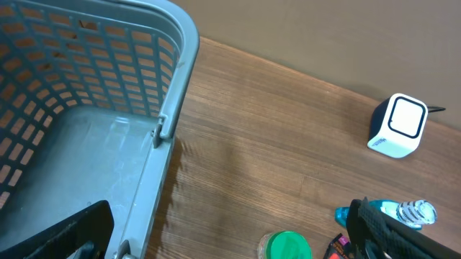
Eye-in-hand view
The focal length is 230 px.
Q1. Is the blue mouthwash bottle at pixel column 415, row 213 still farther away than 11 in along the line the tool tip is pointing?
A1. nope

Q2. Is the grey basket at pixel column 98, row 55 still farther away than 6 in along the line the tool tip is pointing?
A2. yep

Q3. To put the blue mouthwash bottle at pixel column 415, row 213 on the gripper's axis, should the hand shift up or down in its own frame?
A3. down

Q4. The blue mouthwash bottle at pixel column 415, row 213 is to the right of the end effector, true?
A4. yep

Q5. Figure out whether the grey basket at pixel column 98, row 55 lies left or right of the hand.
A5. left

